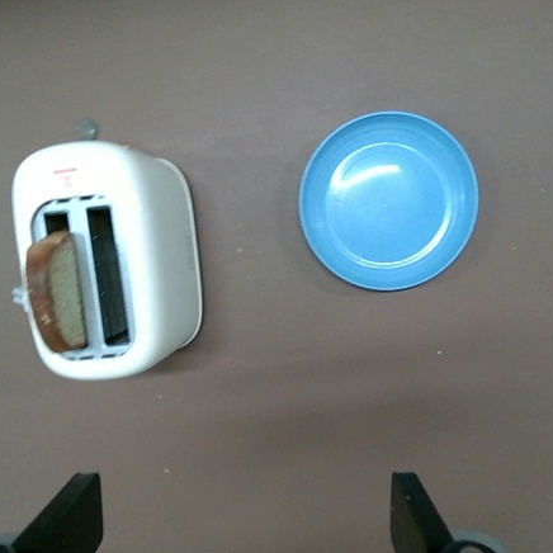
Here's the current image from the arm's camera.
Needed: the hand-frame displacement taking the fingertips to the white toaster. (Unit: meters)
0.103 m to the left, 0.070 m up, 0.303 m forward
